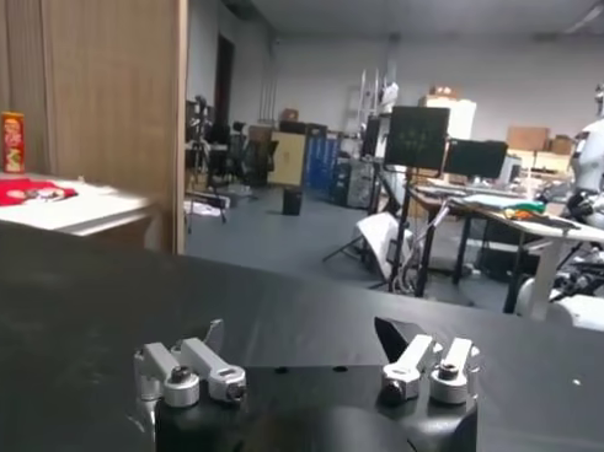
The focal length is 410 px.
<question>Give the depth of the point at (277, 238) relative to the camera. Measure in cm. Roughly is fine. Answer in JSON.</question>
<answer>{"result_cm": 417}</answer>
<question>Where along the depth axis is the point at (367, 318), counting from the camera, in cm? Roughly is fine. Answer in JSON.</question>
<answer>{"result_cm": 54}</answer>
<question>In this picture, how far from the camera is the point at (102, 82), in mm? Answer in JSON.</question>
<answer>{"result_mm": 1481}</answer>
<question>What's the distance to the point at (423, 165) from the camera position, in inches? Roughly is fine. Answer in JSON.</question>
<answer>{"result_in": 86}</answer>
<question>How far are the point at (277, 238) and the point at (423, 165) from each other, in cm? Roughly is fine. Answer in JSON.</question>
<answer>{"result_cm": 224}</answer>
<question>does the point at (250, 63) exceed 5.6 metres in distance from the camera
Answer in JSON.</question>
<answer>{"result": true}</answer>
